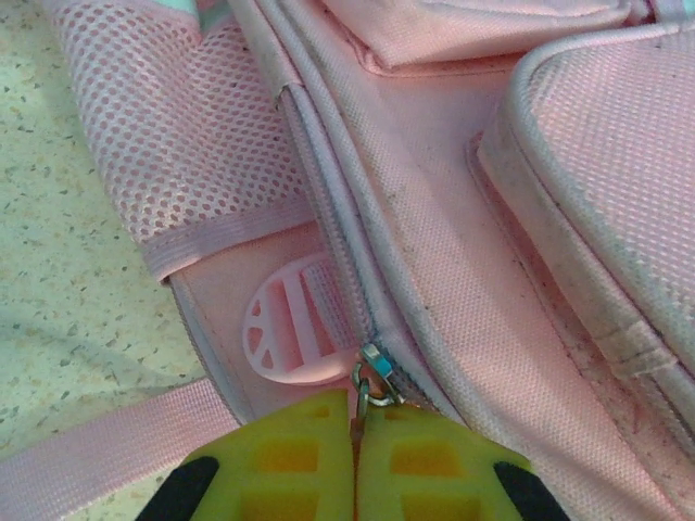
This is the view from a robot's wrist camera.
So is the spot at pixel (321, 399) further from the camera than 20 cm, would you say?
No.
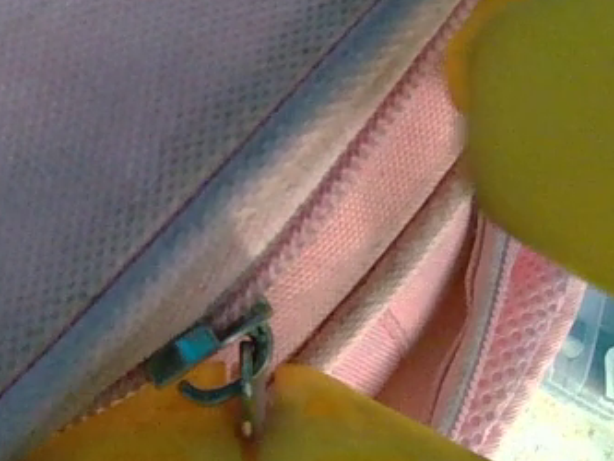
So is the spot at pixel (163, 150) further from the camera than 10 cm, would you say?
No.
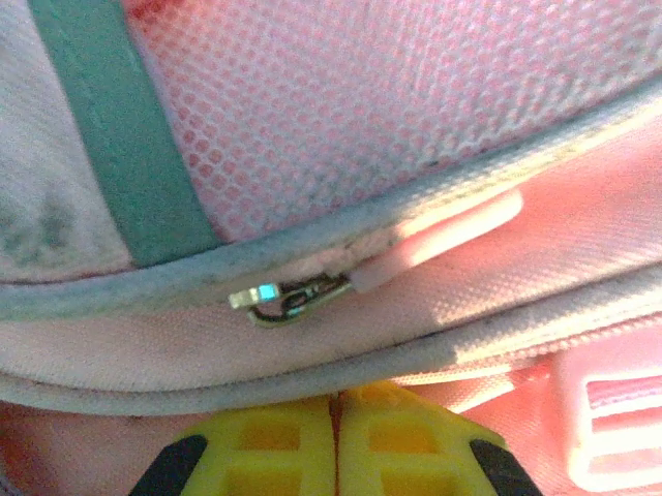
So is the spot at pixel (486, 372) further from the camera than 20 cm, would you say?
No.
